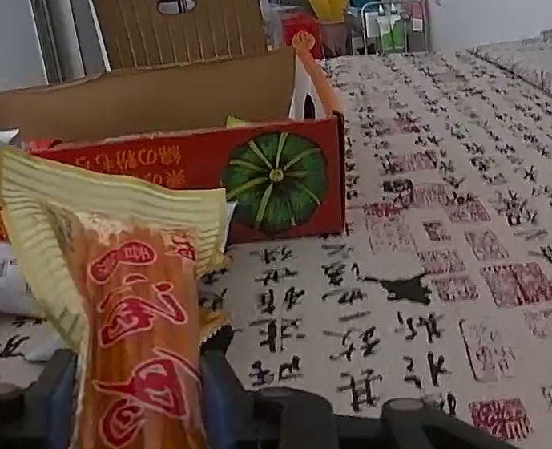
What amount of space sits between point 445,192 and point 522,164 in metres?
0.080

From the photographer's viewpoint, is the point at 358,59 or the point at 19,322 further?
the point at 358,59

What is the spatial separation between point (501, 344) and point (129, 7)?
1225 mm

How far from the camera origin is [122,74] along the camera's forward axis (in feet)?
1.685

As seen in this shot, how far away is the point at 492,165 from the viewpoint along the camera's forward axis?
0.419m

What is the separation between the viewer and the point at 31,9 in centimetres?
328.8

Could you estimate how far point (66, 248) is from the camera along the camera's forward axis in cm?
16.2

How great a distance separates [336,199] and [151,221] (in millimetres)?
160

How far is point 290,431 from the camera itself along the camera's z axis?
8.5cm

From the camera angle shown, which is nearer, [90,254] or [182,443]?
[182,443]

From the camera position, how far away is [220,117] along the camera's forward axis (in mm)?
535

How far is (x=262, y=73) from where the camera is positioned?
1.700 feet

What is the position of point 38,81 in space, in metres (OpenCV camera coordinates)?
(-1.414, -0.879, 3.336)

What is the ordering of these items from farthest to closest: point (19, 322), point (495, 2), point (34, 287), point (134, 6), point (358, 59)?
1. point (495, 2)
2. point (134, 6)
3. point (358, 59)
4. point (19, 322)
5. point (34, 287)

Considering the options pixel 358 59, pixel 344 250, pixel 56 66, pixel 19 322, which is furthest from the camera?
pixel 56 66

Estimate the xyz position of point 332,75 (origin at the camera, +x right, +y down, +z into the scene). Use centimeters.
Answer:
(7.2, -17.8, 71.1)

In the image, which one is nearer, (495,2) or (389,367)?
(389,367)

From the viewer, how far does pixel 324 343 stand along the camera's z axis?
0.254 m

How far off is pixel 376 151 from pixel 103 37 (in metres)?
0.969

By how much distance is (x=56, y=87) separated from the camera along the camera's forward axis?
0.514 meters

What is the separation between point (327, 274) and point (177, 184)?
0.094m

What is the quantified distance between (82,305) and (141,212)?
52 mm

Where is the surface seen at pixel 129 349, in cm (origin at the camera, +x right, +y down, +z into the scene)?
(-3.4, 3.0, 13.6)
